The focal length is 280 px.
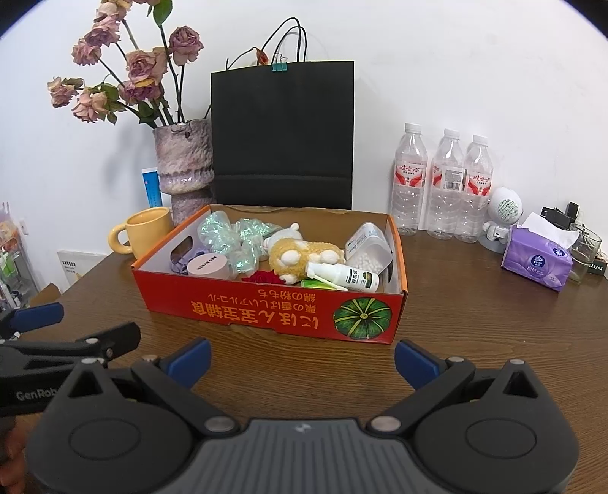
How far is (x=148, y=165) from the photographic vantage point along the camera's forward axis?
0.634 metres

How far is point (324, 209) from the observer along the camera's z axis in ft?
1.504

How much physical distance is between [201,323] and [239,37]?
0.568 metres

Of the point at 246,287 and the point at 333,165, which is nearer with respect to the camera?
the point at 246,287

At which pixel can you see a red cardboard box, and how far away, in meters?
[266,308], 0.297 meters

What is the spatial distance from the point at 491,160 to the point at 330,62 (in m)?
0.355

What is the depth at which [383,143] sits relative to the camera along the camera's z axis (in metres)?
0.510

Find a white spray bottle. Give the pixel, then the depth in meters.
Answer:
(344, 276), 0.348 meters

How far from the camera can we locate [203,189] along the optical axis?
1.815ft

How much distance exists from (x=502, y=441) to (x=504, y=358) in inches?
11.74

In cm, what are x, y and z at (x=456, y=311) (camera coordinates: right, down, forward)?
(20.5, 5.0, 34.0)

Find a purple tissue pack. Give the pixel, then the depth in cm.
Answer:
(538, 262), 36.9 cm

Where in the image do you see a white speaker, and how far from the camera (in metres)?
(504, 212), 0.452 metres

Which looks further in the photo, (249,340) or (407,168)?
(407,168)

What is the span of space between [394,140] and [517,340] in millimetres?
428

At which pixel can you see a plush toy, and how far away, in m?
[304, 256], 0.372 m

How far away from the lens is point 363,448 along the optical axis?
4.8 centimetres

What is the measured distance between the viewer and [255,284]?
28.0 cm

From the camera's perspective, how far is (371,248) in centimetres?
36.4

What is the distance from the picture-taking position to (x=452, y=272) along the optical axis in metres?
0.424

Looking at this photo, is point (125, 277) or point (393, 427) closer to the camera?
point (393, 427)

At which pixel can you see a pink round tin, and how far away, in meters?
[208,265], 0.348 meters

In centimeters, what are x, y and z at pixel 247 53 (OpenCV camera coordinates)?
(-11.7, -45.4, 44.1)
